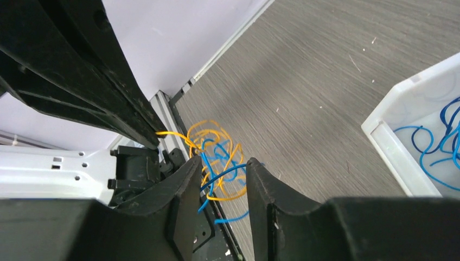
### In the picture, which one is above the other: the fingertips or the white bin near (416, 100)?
the white bin near (416, 100)

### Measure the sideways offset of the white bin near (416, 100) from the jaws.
right 19.2 cm

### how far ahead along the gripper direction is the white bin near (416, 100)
9.1 cm

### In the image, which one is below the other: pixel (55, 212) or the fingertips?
pixel (55, 212)

